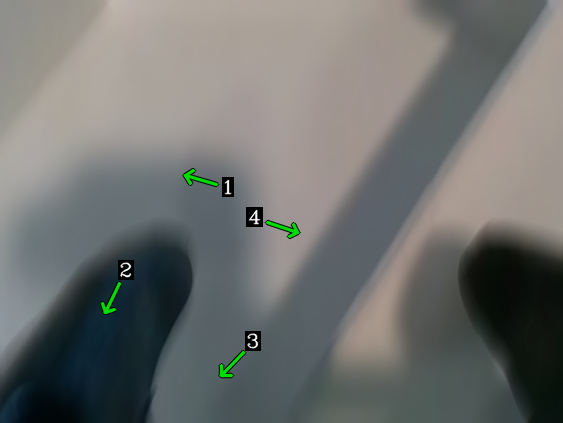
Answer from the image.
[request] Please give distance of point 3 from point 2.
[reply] Around 6.3 centimeters
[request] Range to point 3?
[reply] Around 12.3 centimeters
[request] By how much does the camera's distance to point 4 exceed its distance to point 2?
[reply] Around 6.7 centimeters
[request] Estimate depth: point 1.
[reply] Around 15.7 centimeters
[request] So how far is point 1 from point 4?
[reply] Around 4.5 centimeters
